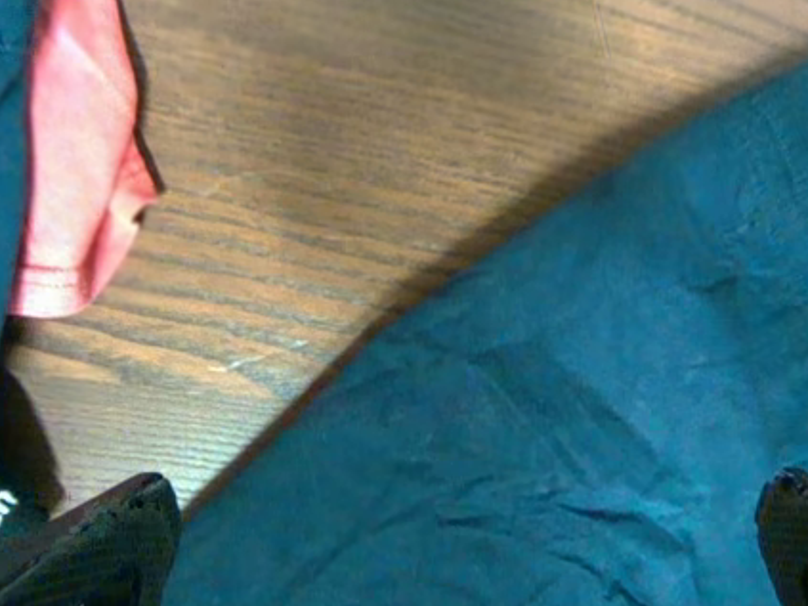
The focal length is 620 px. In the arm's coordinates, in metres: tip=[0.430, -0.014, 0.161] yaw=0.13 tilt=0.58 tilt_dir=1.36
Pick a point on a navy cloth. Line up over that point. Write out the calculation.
Navy cloth: at (524, 467)
Spot straight below the gripper: (383, 399)
Gap right in the picture ≈ 0.062 m
Gap up in the picture ≈ -0.029 m
Picture right, in the arm's axes = (cos(yaw), sin(yaw)) = (cos(0.13), sin(0.13)) = (0.992, 0.130)
Picture up, in the arm's axes = (-sin(yaw), cos(yaw)) = (-0.130, 0.992)
Move = gap right * picture right + gap up * picture up = 0.062 * (0.992, 0.130) + (-0.029) * (-0.130, 0.992) = (0.065, -0.021) m
Target = tip + move = (0.430, -0.014) + (0.065, -0.021) = (0.495, -0.035) m
Distance to move = sqrt(0.065^2 + (-0.021)^2) = 0.068 m
Lined up to begin with (within 0.02 m)? 0.068 >= 0.02, so no
